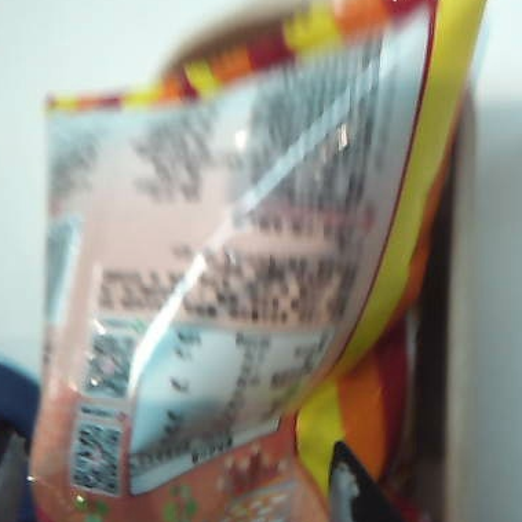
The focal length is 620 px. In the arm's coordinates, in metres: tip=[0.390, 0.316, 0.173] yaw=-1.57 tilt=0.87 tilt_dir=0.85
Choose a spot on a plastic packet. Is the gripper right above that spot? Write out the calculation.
Plastic packet: pixel (244, 200)
Where the gripper would land: (486, 332)
Offset right in the image ≈ -0.012 m
Offset up in the image ≈ 0.038 m
Image right, in the arm's axes = (cos(yaw), sin(yaw)) = (cos(-1.57), sin(-1.57)) = (0.001, -1.000)
Image up, in the arm's axes = (-sin(yaw), cos(yaw)) = (1.000, 0.001)
Move = offset right × image right + offset up × image up = -0.012 × (0.001, -1.000) + 0.038 × (1.000, 0.001) = (0.038, 0.012) m
Target = tip + move = (0.390, 0.316) + (0.038, 0.012) = (0.428, 0.328) m
Length of the move = √(0.038² + 0.012²) = 0.040 m
Lined up (within 0.02 m)? 0.040 ≥ 0.02, so no
